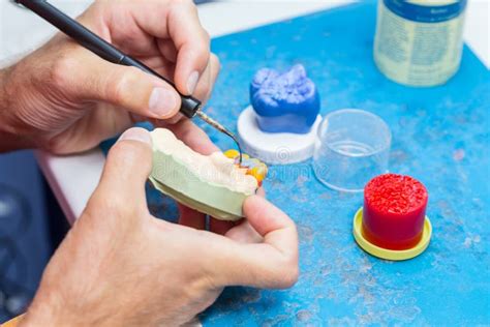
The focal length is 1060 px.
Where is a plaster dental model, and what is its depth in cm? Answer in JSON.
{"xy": [203, 177], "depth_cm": 56.1}
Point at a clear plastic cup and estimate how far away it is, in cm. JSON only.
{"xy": [350, 149], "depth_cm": 68.4}
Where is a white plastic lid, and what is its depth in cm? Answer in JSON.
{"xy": [274, 141], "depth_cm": 67.2}
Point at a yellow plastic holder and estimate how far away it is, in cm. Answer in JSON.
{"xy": [390, 251], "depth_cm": 60.5}
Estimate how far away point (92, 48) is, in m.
0.607
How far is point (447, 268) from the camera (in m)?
0.604
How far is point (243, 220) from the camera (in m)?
0.596
